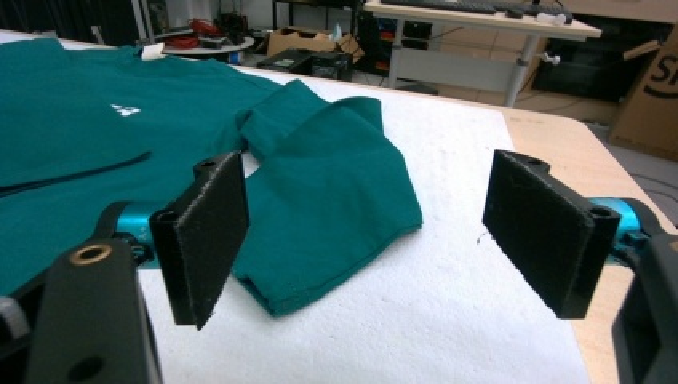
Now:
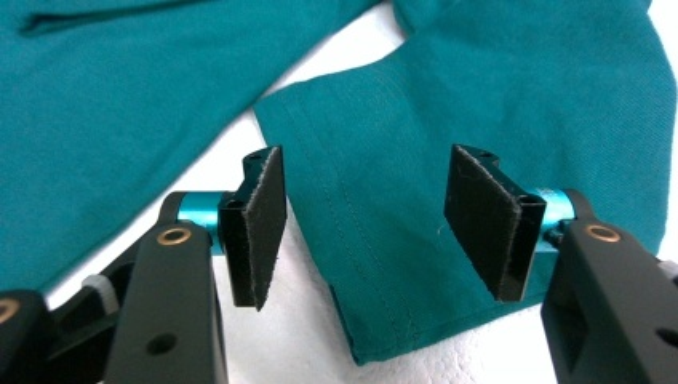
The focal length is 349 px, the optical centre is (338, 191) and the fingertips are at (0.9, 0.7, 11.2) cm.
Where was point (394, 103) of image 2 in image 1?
[263, 194]
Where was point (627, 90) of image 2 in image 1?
[380, 158]
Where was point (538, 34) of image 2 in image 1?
[331, 145]
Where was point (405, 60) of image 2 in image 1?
[264, 172]
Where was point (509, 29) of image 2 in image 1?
[316, 145]
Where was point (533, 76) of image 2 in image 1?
[334, 163]
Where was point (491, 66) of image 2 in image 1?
[312, 164]
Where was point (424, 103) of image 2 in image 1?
[281, 189]
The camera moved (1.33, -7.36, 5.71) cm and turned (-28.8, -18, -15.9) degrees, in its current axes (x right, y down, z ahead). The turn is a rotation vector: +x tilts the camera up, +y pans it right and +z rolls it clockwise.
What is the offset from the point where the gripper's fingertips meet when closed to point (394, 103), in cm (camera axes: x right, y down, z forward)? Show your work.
In image 1: (263, 194)
Lens distortion: small
Without the rotation = (263, 194) rotated by (28.8, 18, 15.9) degrees = (402, -3)
Parallax in y = -3 − 103 = -106 px
Pixels from centre = -3 − 191 = -194 px
Depth = (focal length × move down − pixels from centre × move ahead) / parallax = (349 × (-7.36) − (-194) × 5.71) / (-106) = (-2568.64 − (-1107.74)) / (-106) = -1460.9 / (-106) = 13.8 cm
Right of the camera = (x − centre x) × depth / focal length = (394 − 338) × 13.8 / 349 = 2.2 cm
Down from the camera = (y − centre y) × depth / focal length = (103 − 191) × 13.8 / 349 = -3.5 cm
Offset = (right, down, depth) − fingertips = (2.2, -3.5, 13.8) − (0.9, 0.7, 11.2) = (1.3, -4.2, 2.6) cm
Between the fingers? no
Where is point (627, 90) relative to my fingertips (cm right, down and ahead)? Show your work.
In image 1: (380, 158)
Lens distortion: small
Without the rotation = (380, 158) rotated by (28.8, 18, 15.9) degrees = (563, -24)
Parallax in y = -24 − 90 = -114 px
Pixels from centre = -24 − 191 = -215 px
Depth = (focal length × move down − pixels from centre × move ahead) / parallax = (349 × (-7.36) − (-215) × 5.71) / (-114) = (-2568.64 − (-1227.65)) / (-114) = -1340.99 / (-114) = 11.8 cm
Right of the camera ≈ 9.9 cm
Down from the camera ≈ -3.5 cm
Offset = (right, down, depth) − fingertips = (9.9, -3.5, 11.8) − (0.9, 0.7, 11.2) = (9.0, -4.2, 0.6) cm
Between the fingers? no
